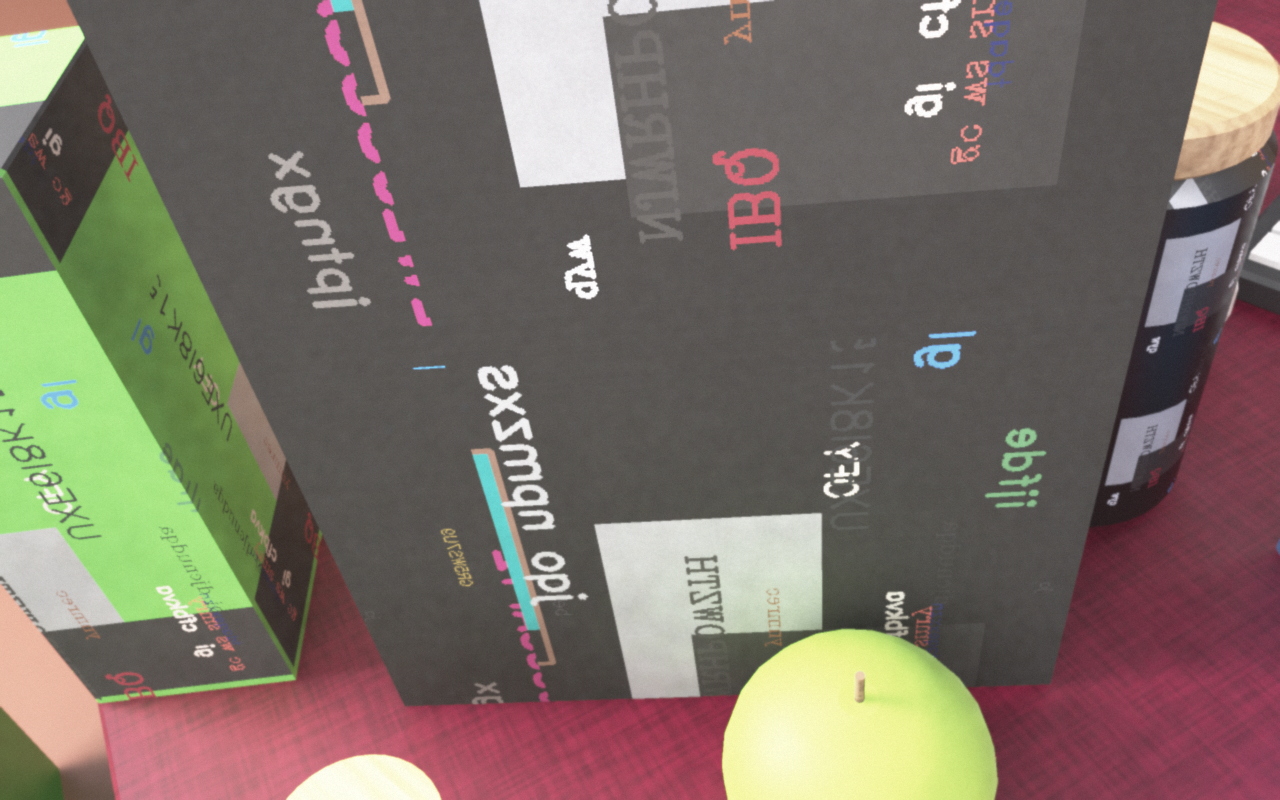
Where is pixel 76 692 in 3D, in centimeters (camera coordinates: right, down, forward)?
(-54.9, 28.5, 111.2)

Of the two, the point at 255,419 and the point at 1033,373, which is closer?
the point at 1033,373

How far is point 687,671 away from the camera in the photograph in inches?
13.23

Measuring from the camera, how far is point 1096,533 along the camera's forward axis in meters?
0.373

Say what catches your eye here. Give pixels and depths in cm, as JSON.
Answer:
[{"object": "box", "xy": [128, 415], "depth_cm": 28.4}]

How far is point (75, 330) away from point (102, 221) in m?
0.030

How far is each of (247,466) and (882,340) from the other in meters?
0.204

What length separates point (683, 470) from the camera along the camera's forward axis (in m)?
0.275

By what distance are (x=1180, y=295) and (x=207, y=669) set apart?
307mm

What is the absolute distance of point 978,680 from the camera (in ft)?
1.098

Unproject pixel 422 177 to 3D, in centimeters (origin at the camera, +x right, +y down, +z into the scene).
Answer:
(-4.2, -4.3, 22.0)

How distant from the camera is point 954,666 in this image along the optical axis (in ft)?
1.082

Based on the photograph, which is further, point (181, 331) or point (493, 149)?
point (181, 331)

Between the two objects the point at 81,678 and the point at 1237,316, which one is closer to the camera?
the point at 81,678

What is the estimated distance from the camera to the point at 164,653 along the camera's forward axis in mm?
352

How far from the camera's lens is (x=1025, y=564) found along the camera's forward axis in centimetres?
29.6

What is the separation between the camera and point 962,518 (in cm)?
28.5

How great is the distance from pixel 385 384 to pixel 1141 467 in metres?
0.232
